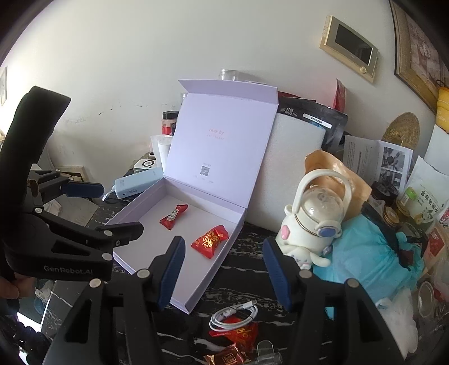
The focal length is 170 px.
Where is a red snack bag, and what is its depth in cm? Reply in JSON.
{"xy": [167, 221], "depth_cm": 36.6}
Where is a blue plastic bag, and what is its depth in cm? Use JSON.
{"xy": [362, 255], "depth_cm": 16.9}
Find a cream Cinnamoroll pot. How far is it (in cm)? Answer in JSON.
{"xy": [312, 221], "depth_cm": 22.1}
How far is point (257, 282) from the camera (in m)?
0.285
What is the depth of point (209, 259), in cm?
31.3
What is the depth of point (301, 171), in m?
0.317
